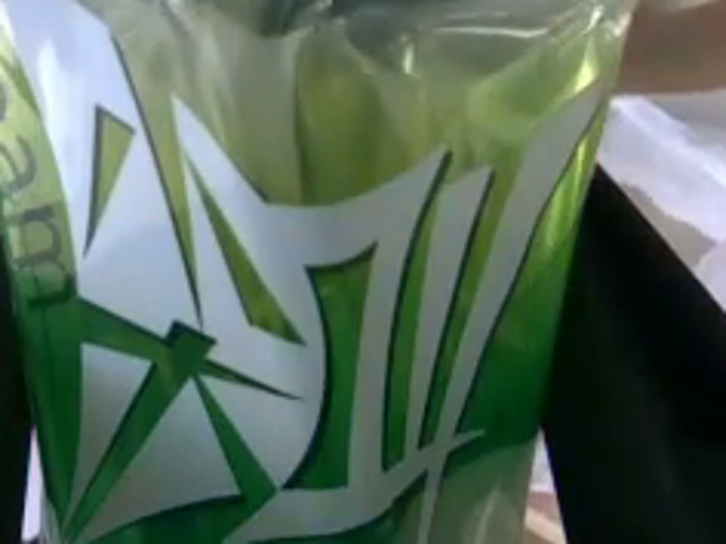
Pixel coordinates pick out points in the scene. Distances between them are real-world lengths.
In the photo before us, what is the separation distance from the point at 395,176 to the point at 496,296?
0.02m

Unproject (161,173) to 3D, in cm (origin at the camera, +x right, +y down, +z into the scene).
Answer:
(-1.6, -0.8, 7.7)

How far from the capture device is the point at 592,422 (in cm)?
9.9

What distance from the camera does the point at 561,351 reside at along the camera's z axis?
0.11m

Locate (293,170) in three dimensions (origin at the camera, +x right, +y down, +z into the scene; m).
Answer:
(-0.005, -0.008, 0.077)

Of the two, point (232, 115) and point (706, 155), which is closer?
point (232, 115)

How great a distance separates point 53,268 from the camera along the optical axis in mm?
83

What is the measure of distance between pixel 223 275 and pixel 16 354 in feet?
0.08

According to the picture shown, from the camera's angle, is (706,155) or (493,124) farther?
(706,155)

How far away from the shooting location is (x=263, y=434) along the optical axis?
0.281 ft

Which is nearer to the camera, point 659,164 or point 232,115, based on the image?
point 232,115

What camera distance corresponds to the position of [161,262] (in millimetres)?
80

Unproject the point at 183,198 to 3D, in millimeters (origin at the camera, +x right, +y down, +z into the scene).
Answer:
(-14, -6, 78)

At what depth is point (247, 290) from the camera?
81 millimetres

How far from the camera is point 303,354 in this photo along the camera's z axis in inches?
3.28

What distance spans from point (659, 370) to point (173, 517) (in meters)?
0.04

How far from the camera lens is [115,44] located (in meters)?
0.07

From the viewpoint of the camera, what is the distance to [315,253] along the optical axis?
0.263 feet

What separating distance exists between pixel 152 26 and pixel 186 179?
0.040 ft
